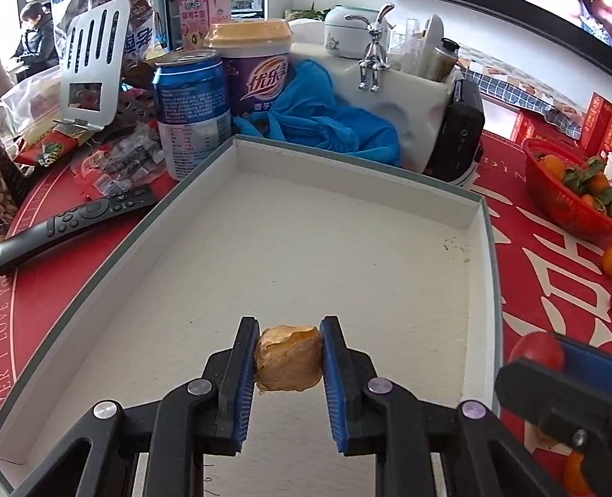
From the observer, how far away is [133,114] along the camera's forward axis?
0.965 ft

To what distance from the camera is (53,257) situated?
0.191m

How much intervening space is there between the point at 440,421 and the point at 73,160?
0.419m

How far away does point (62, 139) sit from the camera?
27.7cm

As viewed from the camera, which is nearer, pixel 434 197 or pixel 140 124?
pixel 434 197

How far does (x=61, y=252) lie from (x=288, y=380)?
0.216 m

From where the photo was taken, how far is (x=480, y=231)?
201 mm

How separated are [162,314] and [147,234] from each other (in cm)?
4.8

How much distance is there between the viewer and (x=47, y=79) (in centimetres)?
28.0

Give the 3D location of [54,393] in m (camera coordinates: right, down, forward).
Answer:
(-0.135, 0.080, 0.115)

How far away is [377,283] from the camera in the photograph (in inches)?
7.65

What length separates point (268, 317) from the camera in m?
0.171

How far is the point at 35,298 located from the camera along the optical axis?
6.46 inches

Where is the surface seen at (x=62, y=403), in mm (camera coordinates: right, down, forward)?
(-130, 85, 116)

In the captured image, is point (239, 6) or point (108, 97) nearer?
point (108, 97)

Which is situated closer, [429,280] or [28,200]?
[429,280]

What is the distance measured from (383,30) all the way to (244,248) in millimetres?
218

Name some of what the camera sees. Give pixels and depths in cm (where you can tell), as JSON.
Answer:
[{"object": "shallow grey tray", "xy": [482, 227], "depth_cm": 19.6}, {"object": "blue cloth", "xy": [331, 114], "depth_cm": 27.8}, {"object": "remote", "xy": [75, 227], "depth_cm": 19.5}, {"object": "tomato", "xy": [534, 349]}, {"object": "purple cup", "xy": [257, 68], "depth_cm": 23.3}, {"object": "blue can", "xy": [192, 114], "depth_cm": 21.5}]
